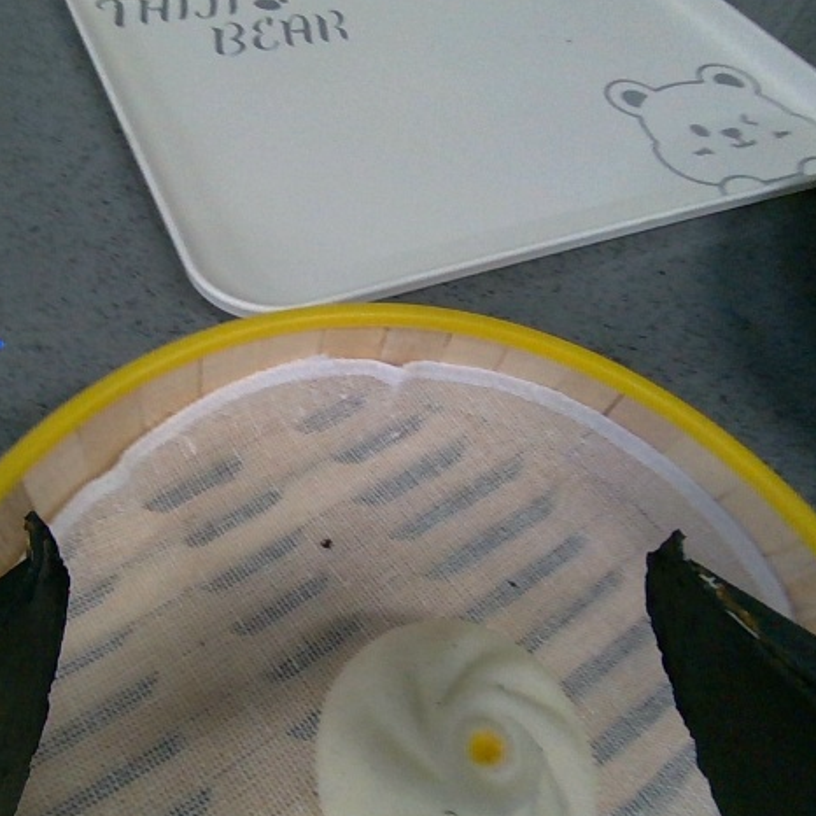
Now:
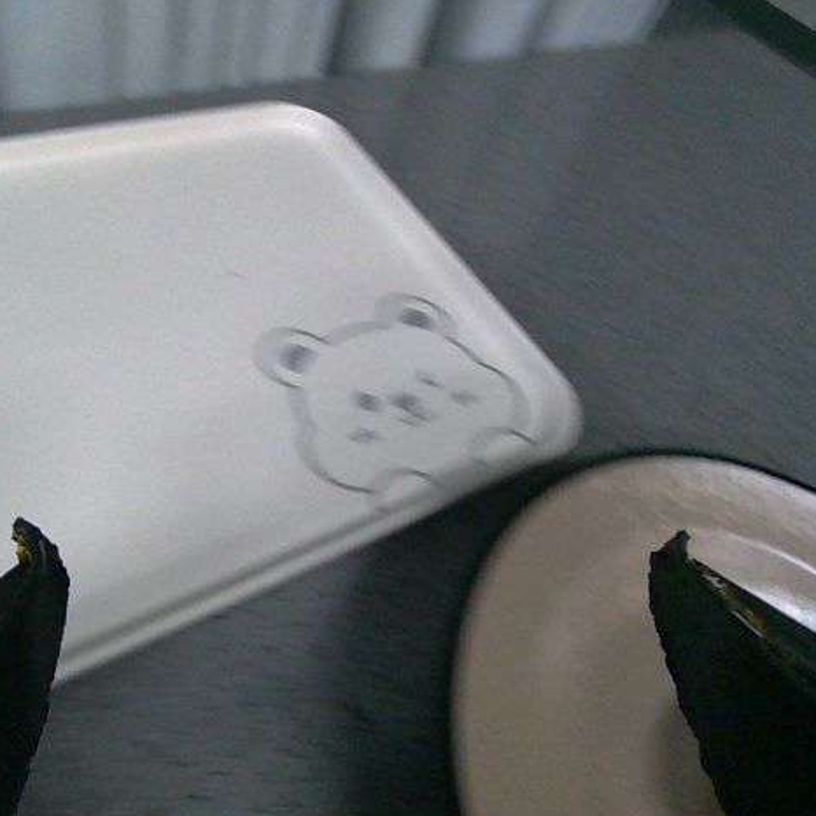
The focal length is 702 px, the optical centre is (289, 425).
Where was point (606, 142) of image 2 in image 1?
out of view
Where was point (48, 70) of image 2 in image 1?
out of view
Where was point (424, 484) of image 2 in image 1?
[757, 183]
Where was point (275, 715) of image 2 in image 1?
[674, 310]
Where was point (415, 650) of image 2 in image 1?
[775, 287]
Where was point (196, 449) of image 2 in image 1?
[572, 148]
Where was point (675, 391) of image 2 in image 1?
out of view
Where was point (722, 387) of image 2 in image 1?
out of view
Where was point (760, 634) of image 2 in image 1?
on the gripper
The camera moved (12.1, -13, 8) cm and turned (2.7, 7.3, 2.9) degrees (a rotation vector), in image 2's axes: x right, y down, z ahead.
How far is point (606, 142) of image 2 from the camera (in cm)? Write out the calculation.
In image 1: out of view, so can't triangulate
Depth ≈ 47.6 cm
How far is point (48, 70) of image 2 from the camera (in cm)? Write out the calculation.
In image 1: out of view, so can't triangulate
Depth ≈ 37.4 cm
